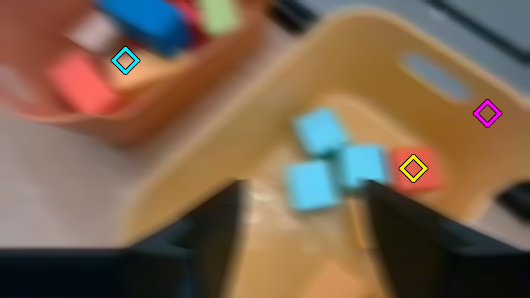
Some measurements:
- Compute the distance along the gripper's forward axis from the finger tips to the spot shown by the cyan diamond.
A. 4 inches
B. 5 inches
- B
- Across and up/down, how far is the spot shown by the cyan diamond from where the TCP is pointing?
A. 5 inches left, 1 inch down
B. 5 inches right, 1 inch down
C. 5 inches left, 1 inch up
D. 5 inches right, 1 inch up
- C
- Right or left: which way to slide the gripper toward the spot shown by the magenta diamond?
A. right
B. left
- A
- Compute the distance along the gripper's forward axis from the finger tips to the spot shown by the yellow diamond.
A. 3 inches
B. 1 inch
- A
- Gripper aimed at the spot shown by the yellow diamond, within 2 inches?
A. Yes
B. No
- B
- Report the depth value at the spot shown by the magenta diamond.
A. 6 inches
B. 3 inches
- A
